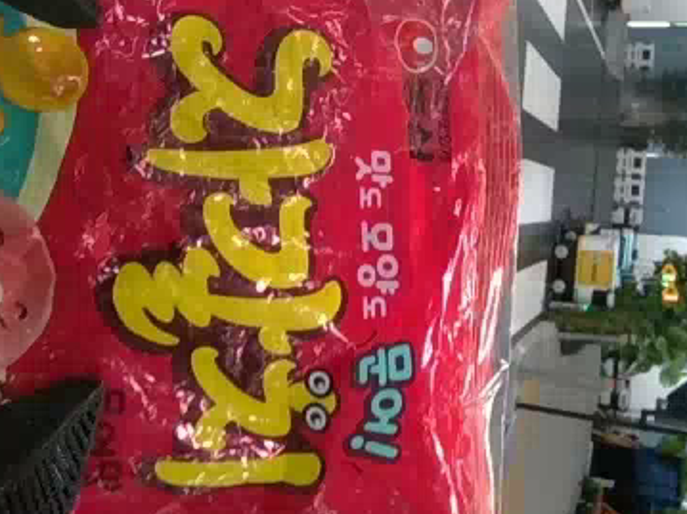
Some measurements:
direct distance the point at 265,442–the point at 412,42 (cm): 11
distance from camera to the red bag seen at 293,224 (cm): 19
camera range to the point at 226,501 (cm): 20
